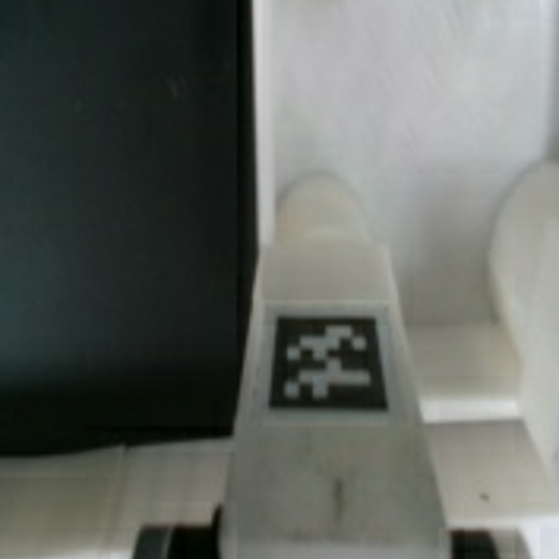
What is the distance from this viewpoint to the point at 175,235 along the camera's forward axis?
0.153m

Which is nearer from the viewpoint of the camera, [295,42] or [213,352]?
[295,42]

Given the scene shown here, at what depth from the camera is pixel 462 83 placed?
14.2 cm

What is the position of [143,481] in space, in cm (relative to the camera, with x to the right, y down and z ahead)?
(-4.3, 3.6, 15.9)

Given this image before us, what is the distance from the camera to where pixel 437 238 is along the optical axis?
0.500 feet

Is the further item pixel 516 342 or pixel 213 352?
pixel 213 352

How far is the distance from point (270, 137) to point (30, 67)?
0.072 meters

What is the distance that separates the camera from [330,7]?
0.137m

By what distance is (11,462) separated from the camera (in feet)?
0.548

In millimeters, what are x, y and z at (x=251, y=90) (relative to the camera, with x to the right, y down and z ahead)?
(-8, -31, 143)

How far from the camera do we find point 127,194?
150 millimetres

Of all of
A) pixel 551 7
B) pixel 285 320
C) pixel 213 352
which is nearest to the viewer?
pixel 285 320

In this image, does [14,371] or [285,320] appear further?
[14,371]

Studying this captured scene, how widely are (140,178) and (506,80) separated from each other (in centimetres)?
10.7

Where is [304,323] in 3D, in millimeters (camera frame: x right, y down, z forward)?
(5, 5, 91)

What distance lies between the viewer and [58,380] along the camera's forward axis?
0.536ft

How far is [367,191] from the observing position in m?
0.149

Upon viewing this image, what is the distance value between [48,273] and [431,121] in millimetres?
118

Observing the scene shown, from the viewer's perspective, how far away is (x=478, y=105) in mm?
143

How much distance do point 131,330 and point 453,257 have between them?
0.335ft

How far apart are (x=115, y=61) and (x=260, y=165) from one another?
2.05 inches

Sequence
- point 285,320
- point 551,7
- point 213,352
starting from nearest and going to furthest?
point 285,320 < point 551,7 < point 213,352

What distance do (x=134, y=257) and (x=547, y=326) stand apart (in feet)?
0.382
